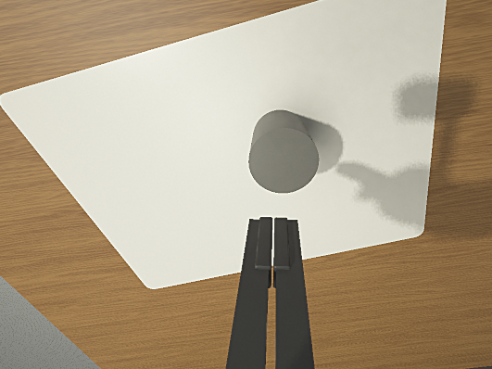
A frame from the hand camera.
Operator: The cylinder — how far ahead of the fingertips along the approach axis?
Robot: 80 mm
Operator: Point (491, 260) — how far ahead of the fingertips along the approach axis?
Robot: 156 mm
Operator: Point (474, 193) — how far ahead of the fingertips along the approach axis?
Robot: 158 mm
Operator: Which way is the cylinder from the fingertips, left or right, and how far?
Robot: right: 6 mm
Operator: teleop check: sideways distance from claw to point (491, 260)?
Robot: right: 347 mm
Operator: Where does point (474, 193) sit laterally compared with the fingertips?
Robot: right: 264 mm
